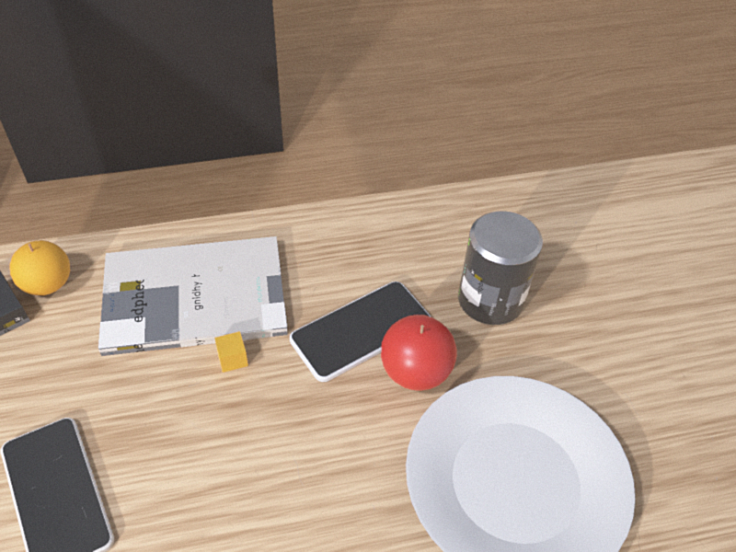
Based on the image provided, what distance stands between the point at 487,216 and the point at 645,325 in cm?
22.3

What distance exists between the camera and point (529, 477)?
0.713 metres

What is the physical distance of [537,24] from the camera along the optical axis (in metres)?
2.775

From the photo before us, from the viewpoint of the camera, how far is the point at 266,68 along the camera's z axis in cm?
205.0

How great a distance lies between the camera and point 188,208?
2124 millimetres

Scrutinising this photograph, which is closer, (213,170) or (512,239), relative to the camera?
(512,239)

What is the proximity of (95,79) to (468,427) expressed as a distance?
160.0 centimetres

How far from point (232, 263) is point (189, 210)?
1317mm

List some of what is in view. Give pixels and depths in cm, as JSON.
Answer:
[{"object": "can", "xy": [499, 267], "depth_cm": 75.3}, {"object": "plate", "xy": [518, 471], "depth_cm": 71.7}, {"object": "block", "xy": [231, 351], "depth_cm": 76.7}, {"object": "book", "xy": [190, 295], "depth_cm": 82.9}]

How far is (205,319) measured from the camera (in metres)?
0.809

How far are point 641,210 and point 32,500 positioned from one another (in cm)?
75.5

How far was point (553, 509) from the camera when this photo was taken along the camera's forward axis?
2.278ft

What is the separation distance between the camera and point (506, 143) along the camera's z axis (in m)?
2.340

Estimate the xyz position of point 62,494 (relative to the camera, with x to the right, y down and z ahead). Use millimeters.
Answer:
(-277, 198, 686)

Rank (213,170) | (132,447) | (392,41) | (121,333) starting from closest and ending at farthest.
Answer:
1. (132,447)
2. (121,333)
3. (213,170)
4. (392,41)

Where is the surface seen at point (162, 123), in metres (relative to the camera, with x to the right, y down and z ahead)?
(-0.572, -0.424, 2.111)

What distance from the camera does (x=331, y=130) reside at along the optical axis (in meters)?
2.359

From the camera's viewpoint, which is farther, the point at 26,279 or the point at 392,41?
the point at 392,41
